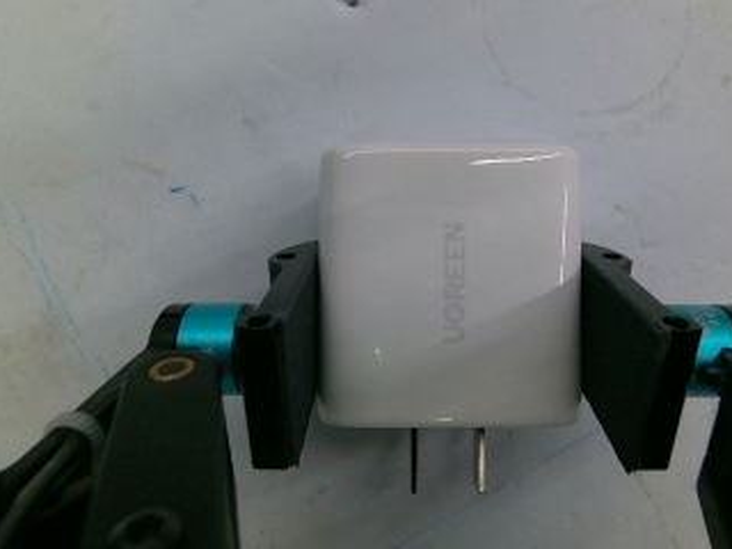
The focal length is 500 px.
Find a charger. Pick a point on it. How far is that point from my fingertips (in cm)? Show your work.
Where the fingertips would meet: pixel (442, 307), depth ≈ 11.4 cm
Charger: pixel (449, 220), depth ≈ 7.4 cm
Forward = object depth - fingertip depth = 7.4 - 11.4 = -4.0 cm
Right of the fingertips ≈ -0.2 cm
Down from the fingertips ≈ -1.5 cm
Total distance = sqrt(forward^2 + right^2 + down^2) = sqrt((-4.0)^2 + (-0.2)^2 + (-1.5)^2) = 4.3 cm
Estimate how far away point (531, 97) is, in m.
0.114
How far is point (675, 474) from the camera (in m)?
0.112
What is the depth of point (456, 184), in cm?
7.5
